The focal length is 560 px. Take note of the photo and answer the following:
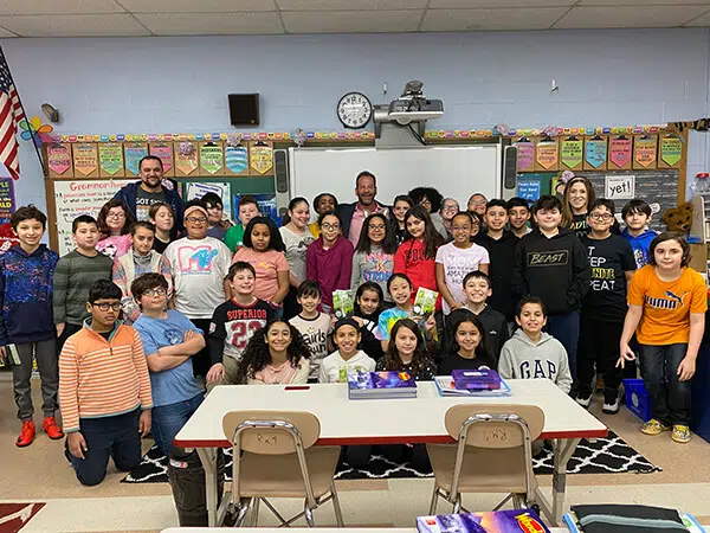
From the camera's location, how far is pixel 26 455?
356cm

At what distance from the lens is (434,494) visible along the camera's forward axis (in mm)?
2373

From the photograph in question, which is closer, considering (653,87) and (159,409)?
(159,409)

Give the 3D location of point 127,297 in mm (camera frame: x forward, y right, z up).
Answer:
(3590, -1462, -201)

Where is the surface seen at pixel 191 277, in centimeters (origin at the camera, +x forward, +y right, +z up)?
(367, -108, -7)

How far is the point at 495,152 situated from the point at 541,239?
67.5 inches

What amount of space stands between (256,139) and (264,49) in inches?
33.5

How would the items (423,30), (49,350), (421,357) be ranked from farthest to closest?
1. (423,30)
2. (49,350)
3. (421,357)

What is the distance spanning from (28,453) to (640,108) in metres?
5.86

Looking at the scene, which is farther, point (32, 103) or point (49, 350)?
point (32, 103)

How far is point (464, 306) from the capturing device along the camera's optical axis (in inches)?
144

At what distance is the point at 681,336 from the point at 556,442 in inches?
64.7

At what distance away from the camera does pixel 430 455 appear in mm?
2398

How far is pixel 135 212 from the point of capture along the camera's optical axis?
14.2 ft

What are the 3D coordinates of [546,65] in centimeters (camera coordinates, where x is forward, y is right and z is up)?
(537, 183, 193)

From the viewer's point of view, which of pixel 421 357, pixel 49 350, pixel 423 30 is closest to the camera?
pixel 421 357

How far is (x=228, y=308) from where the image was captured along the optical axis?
3471 mm

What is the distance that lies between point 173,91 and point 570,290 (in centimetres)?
402

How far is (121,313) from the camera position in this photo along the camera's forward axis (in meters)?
3.57

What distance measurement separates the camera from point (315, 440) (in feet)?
6.72

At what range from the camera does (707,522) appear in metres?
2.61

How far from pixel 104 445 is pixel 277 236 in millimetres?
1669

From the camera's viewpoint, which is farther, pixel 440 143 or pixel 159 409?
pixel 440 143
